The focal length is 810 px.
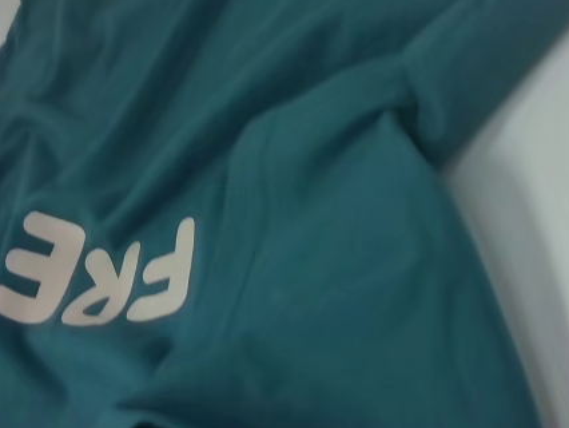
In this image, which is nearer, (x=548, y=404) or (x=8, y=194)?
(x=548, y=404)

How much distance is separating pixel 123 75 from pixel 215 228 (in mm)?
171

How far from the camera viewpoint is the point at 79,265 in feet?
1.298

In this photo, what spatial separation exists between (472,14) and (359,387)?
149mm

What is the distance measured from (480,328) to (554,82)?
3.78 inches

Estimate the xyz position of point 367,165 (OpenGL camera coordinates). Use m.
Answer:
(0.031, 0.018, -0.305)

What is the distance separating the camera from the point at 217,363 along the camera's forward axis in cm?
30.3

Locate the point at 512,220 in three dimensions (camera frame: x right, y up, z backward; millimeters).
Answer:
(74, -2, -268)

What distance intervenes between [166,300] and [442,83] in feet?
0.482

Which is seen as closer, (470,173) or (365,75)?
(470,173)

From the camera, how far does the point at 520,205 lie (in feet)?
0.882

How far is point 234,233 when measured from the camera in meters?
0.342

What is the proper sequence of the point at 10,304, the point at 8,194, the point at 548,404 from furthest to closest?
the point at 8,194, the point at 10,304, the point at 548,404

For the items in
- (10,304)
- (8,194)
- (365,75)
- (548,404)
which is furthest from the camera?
(8,194)

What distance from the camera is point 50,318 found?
1.254ft

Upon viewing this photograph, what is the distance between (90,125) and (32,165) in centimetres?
4.3

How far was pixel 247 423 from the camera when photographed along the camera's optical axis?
27.4 centimetres

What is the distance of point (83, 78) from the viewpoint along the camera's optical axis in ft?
1.680

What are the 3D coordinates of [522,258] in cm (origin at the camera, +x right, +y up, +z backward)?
(7.5, -1.4, -25.8)

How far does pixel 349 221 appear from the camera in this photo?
29.8 centimetres

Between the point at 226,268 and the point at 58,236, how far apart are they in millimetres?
112

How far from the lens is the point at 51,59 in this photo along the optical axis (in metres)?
0.545

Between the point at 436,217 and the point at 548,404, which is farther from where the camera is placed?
the point at 436,217
